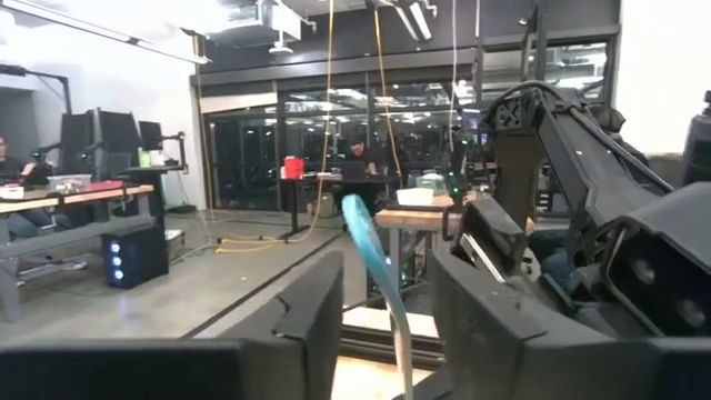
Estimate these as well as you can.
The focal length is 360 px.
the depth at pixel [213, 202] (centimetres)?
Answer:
542.9 cm.
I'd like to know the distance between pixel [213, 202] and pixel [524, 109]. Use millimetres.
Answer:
5574 mm.
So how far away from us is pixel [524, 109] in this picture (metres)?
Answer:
0.376 m.
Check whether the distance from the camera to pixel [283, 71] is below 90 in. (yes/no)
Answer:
No.
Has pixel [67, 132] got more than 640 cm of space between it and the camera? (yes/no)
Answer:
No.
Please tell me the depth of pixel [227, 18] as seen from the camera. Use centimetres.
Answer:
414.3 cm.
